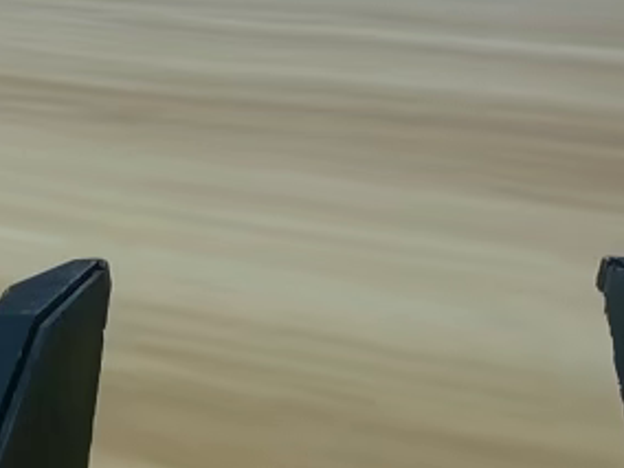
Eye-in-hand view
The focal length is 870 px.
Input: Give me the range from the camera to the surface at (234, 420). Report lengths in cm. Tell me briefly.
Output: Around 21.9 cm.
Input: How far away does the surface at (293, 126) sit from the point where this was shot? Report lengths in cm. Tell me briefly.
Output: It's 36.1 cm away.
Input: Depth check: which is nearer the camera, the surface at (47, 214) or the surface at (403, 18)? Tell me briefly.
Output: The nearer one is the surface at (47, 214).
Input: From where the camera is, is the surface at (93, 3) the more distant one compared to the surface at (141, 343)?
Output: yes
Input: What distance is the surface at (60, 453) from the camera at? Report lengths in cm. Tell me briefly.
Output: Maybe 10.1 cm.
Input: I want to know how far the surface at (93, 3) is from the surface at (47, 214). Report lengths in cm. Tell me briefly.
Output: Somewhere around 23.1 cm.
Input: Taking depth into account, what's the distance between the surface at (141, 343) and the surface at (234, 420)? Report lengths in cm. Tell me briefly.
Output: It's about 4.2 cm.
